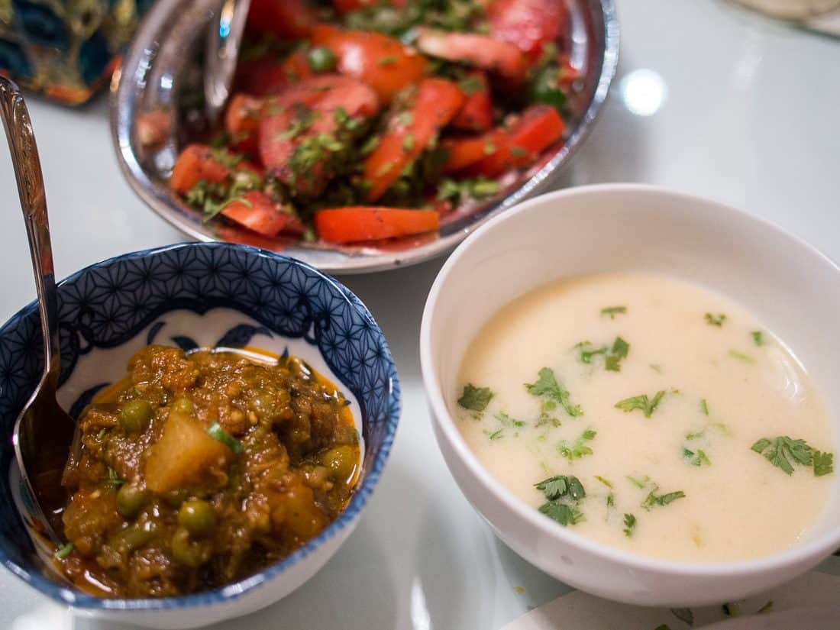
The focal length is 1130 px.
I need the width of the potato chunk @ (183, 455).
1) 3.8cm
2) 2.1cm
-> 2
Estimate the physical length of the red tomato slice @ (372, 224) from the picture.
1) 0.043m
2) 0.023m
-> 1
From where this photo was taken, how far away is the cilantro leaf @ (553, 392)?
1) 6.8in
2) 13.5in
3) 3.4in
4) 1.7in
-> 2
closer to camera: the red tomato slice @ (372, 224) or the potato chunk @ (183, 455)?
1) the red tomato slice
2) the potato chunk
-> 2
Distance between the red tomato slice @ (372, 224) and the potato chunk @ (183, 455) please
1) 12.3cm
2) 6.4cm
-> 1
